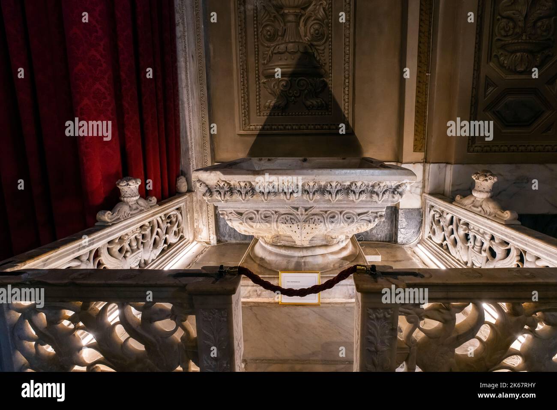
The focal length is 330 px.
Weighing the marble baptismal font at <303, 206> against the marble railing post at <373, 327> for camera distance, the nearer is the marble railing post.
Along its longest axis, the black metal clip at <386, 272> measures 1ft.
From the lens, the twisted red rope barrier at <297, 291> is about 5ft away.
